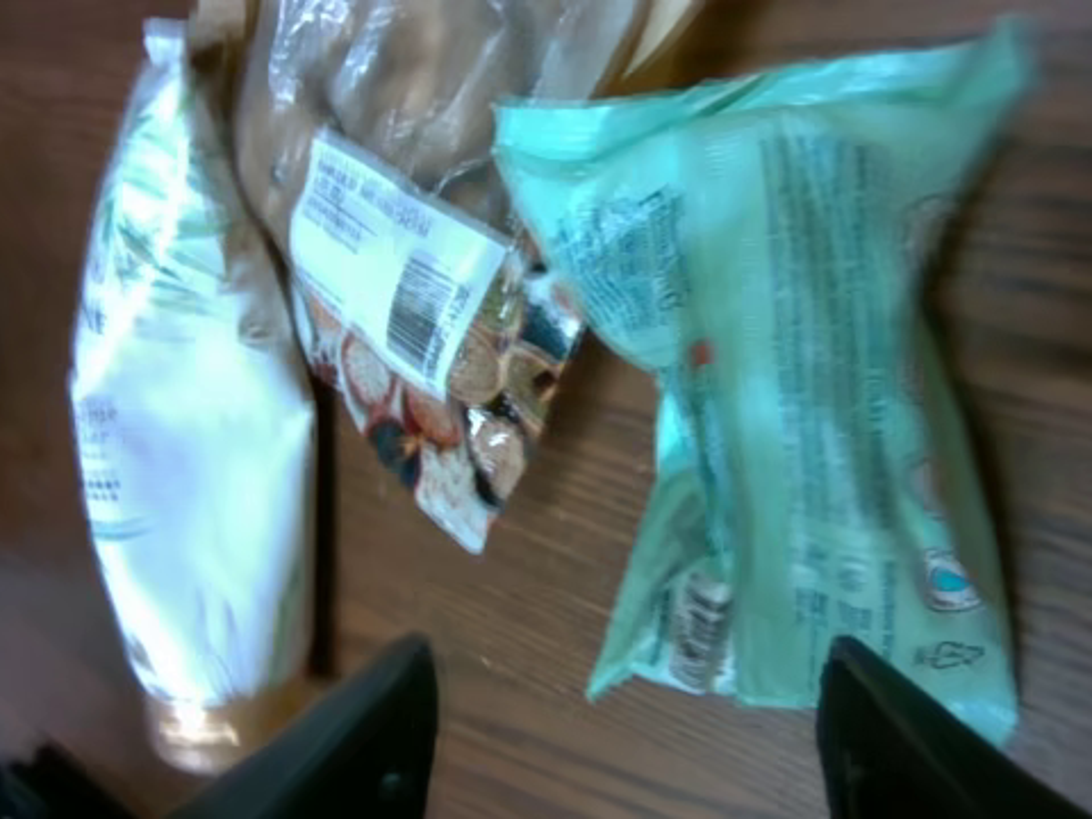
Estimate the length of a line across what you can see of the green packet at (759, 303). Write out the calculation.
Physical size ≈ 10.8 cm
Opposite edges: (749, 704), (765, 74)
Size in pixels = √((765 - 749)² + (704 - 74)²) = 630 px
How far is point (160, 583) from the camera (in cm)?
20.9
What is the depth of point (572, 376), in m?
0.176
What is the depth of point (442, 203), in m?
0.149
